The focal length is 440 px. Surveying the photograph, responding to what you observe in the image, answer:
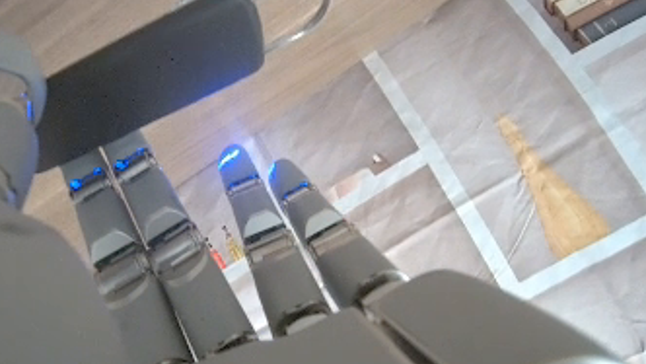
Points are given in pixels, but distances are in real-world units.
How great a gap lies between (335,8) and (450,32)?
0.679ft

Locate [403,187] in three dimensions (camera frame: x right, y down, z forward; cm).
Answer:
(8.2, 0.9, 51.0)

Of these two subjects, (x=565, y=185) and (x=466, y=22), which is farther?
(x=466, y=22)

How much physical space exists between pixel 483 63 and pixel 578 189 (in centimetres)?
15.5

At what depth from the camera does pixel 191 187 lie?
49.8cm

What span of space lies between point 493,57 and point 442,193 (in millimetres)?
150

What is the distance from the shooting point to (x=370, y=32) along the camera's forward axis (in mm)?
497

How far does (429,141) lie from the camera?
523 mm

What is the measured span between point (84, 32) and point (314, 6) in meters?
0.193

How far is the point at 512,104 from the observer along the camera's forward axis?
0.534m

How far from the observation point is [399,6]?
0.486m

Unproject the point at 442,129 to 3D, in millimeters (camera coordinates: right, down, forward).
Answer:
(122, -49, 527)

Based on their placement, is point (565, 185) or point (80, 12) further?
point (565, 185)

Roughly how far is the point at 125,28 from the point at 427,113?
0.366 metres

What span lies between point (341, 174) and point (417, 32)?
0.573 ft

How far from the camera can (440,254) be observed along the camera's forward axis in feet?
1.614

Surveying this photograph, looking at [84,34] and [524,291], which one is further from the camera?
[524,291]

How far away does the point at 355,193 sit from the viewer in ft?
1.661

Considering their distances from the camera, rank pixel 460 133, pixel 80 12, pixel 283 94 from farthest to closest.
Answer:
pixel 460 133, pixel 283 94, pixel 80 12

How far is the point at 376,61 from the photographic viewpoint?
1.803ft

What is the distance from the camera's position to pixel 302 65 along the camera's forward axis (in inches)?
17.62

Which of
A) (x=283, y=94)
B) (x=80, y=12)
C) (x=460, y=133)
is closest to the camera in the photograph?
(x=80, y=12)

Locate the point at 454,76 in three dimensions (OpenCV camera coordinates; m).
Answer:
(0.136, -0.102, 0.542)
